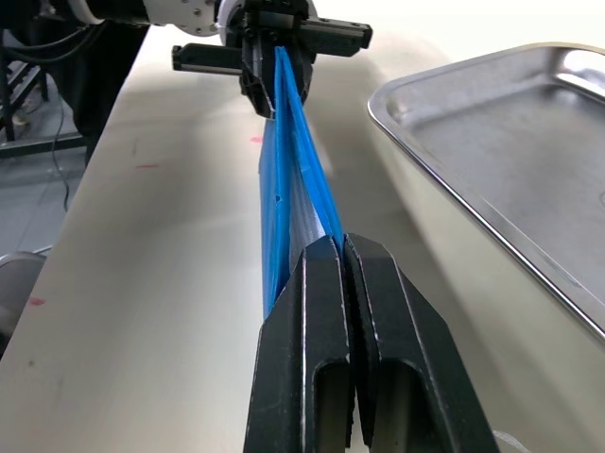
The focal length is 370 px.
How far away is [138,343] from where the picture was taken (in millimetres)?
169

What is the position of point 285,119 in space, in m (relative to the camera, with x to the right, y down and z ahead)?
(-0.007, -0.041, 0.144)

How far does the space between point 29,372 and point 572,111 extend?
38.1 cm

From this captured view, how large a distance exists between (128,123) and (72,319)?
0.628 feet

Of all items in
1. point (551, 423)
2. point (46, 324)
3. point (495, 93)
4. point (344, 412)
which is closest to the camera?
point (344, 412)

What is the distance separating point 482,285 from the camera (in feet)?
0.582

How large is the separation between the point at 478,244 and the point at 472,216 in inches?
0.62

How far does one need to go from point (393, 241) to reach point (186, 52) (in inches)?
6.32

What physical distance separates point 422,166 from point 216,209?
127 mm

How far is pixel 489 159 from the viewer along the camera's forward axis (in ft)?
0.820

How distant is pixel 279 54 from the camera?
17.3 cm

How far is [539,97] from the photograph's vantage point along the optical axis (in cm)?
29.4

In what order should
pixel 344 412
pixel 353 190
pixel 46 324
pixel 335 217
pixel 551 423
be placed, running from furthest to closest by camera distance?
pixel 353 190 → pixel 46 324 → pixel 551 423 → pixel 335 217 → pixel 344 412

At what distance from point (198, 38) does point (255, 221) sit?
0.912 feet

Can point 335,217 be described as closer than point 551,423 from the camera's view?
Yes

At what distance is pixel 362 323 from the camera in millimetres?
64

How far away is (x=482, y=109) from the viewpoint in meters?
0.288

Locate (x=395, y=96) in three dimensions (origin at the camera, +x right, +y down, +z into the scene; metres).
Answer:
(0.066, -0.091, 0.263)

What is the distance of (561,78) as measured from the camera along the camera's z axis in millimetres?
296

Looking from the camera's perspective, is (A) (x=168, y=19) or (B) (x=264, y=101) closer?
(B) (x=264, y=101)

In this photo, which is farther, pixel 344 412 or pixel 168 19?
pixel 168 19

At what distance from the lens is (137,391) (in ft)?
0.506

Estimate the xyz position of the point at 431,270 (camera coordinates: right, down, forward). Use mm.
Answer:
(64, 23, 183)
